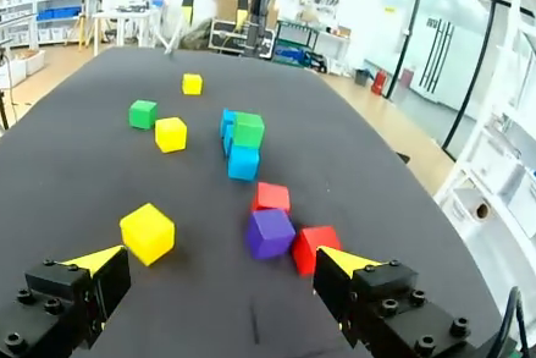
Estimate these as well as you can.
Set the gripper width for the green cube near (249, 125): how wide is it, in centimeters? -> Around 3.2cm
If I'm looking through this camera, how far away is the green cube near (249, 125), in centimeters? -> Around 27.8cm
